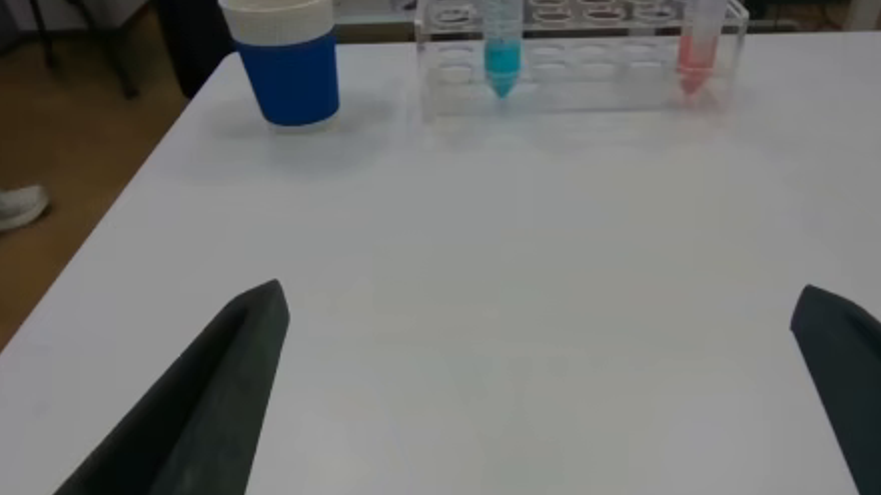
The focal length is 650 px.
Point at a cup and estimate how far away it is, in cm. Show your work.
Pixel: (293, 83)
Edge pixels: (241, 56), (335, 52)
Size in the image = √((335 − 241)² + (56 − 52)²) = 94 px
Actual size ≈ 6.4 cm
Depth = focal length × actual size ÷ size in the image = 650 × 6.4 ÷ 94 = 44.3 cm
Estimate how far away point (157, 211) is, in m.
0.415
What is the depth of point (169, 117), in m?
2.175
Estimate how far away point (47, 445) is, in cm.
28.1
